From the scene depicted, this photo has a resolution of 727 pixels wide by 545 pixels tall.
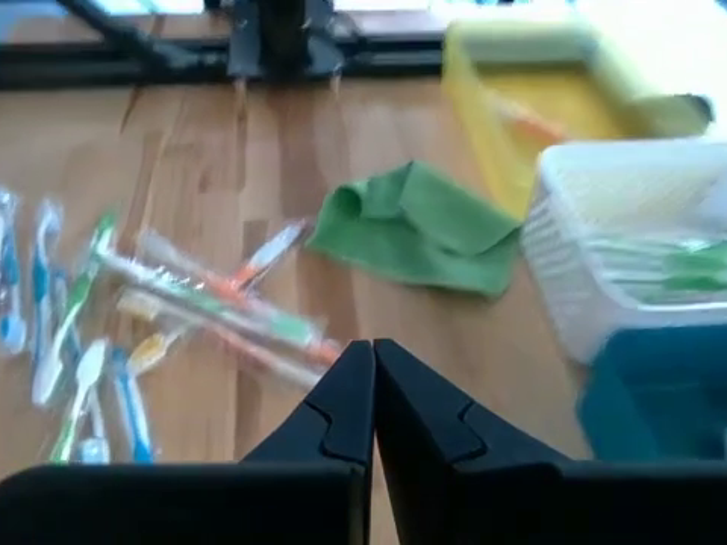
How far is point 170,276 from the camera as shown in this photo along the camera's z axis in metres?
0.371

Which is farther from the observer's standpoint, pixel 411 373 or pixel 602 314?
pixel 602 314

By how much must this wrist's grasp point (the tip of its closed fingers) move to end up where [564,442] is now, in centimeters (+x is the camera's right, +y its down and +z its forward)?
(12.3, 8.9, 20.7)

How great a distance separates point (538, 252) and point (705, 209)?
0.165 metres

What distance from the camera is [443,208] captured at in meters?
0.426

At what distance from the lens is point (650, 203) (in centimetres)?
41.9

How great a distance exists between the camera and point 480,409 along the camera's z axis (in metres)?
0.073

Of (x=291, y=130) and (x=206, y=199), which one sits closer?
(x=206, y=199)

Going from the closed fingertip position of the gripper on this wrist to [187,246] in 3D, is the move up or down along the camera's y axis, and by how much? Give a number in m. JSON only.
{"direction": "up", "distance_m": 0.040}

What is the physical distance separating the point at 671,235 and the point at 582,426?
0.211 m

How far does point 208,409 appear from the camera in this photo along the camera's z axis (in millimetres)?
312

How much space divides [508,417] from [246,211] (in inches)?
10.46

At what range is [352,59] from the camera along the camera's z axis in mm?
565

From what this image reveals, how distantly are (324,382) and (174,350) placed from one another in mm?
287

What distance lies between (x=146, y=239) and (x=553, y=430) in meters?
0.336

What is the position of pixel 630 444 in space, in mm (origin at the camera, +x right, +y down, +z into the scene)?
(143, 92, 270)

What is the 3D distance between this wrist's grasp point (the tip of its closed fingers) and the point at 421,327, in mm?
258

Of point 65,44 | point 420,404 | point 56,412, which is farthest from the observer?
point 65,44

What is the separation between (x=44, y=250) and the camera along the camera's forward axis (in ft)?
1.219

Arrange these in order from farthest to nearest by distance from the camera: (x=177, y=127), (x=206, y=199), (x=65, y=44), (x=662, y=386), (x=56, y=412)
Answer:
(x=65, y=44) > (x=177, y=127) > (x=206, y=199) > (x=662, y=386) > (x=56, y=412)

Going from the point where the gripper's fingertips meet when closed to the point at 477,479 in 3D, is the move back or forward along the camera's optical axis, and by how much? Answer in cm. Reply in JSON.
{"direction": "back", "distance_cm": 5.8}

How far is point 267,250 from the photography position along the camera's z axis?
0.396 m

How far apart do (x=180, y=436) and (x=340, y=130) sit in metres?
0.335

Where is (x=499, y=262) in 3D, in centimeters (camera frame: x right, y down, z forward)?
(10.8, -0.8, 40.3)

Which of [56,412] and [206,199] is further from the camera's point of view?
[206,199]

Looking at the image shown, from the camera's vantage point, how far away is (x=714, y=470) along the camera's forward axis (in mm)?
37

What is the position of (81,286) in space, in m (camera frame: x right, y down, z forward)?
(-0.213, 0.011, 0.356)
